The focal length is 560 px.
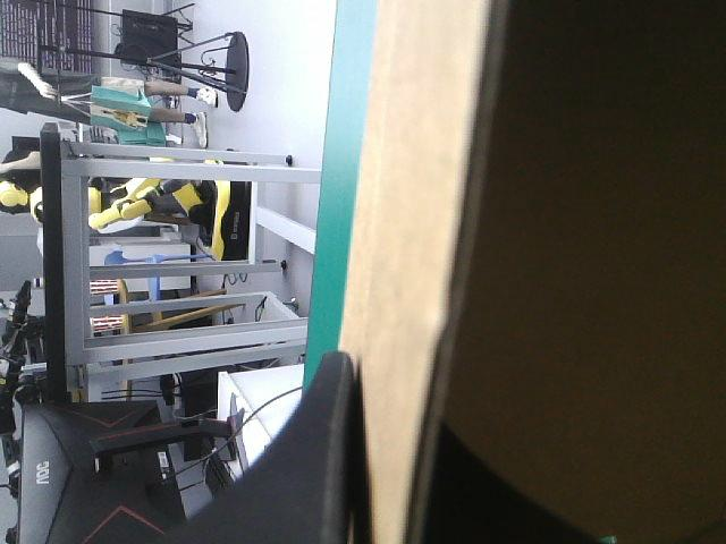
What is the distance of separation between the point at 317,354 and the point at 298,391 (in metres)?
1.13

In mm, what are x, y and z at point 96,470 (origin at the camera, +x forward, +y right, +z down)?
(1459, -673, 585)

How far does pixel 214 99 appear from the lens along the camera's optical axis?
412.5cm

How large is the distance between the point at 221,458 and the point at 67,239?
771 millimetres

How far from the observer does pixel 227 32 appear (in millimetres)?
3827

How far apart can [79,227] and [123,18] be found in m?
3.83

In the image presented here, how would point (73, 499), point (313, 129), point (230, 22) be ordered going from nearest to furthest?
point (73, 499)
point (313, 129)
point (230, 22)

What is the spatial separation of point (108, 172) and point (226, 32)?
265.4 cm

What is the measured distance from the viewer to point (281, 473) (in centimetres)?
7.3

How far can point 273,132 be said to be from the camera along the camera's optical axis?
3.03 m

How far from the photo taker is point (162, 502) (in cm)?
142.4

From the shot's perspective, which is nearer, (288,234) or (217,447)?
(217,447)

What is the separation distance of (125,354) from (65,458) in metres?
0.35

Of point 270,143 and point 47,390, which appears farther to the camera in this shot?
point 270,143

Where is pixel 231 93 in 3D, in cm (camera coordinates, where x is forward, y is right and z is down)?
(372.1, -83.6, -99.8)

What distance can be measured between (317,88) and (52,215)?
1.38 meters

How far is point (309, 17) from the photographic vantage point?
2602 mm

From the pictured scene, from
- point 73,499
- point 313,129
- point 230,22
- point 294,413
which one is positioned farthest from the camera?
point 230,22

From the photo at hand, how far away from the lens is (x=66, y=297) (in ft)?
5.20

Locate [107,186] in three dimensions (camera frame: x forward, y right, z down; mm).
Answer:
(2797, -1244, -286)

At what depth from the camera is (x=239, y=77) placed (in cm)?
357.2

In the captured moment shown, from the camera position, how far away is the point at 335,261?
1.878 ft

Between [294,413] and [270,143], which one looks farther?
[270,143]
